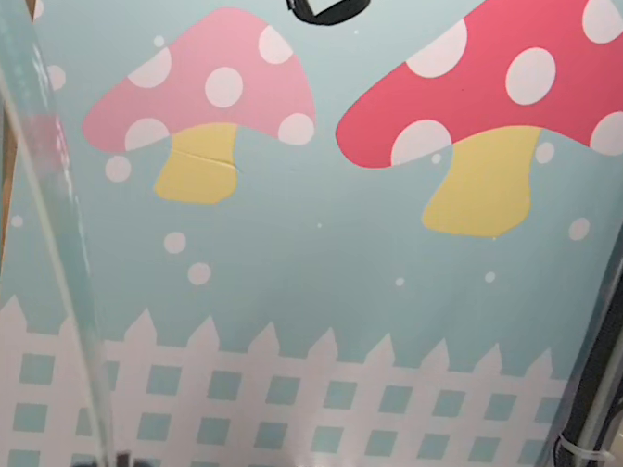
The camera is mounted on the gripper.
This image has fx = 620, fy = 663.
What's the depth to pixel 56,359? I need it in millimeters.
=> The camera is separated from pixel 56,359 by 542 mm.
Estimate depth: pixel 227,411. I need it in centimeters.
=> The camera is separated from pixel 227,411 by 63.5 cm.
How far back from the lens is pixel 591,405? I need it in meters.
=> From the viewpoint of this photo, pixel 591,405 is 0.774 m away.
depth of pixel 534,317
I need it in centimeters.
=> The estimated depth of pixel 534,317 from the camera is 73.1 cm.
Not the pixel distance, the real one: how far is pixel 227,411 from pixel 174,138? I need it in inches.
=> The segment joining pixel 227,411 and pixel 174,138 has a length of 10.5 in.
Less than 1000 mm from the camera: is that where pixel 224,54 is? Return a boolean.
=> True
